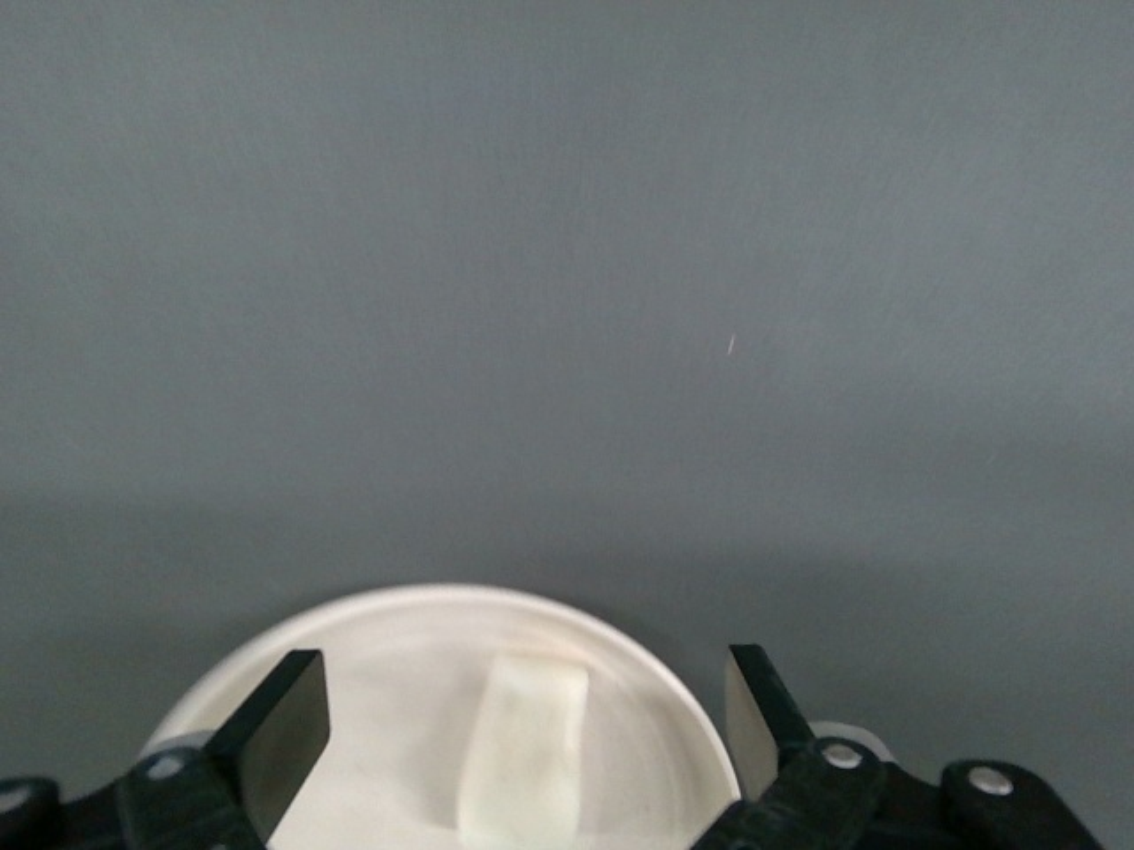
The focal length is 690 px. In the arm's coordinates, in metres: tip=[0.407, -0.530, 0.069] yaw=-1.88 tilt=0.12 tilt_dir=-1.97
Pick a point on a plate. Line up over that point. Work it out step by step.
Plate: pixel (381, 640)
Where the gripper would land: (519, 606)
Offset right in the image ≈ -0.045 m
Offset up in the image ≈ -0.010 m
Image right, in the arm's axes = (cos(yaw), sin(yaw)) = (cos(-1.88), sin(-1.88)) = (-0.304, -0.953)
Image up, in the arm's axes = (-sin(yaw), cos(yaw)) = (0.953, -0.304)
Move = offset right · image right + offset up · image up = -0.045 · (-0.304, -0.953) + (-0.010) · (0.953, -0.304) = (0.004, 0.046) m
New position = tip + move = (0.407, -0.530) + (0.004, 0.046) = (0.411, -0.484) m
Length of the move = √(0.004² + 0.046²) = 0.046 m
Lined up to begin with (within 0.02 m)? 0.046 ≥ 0.02, so no
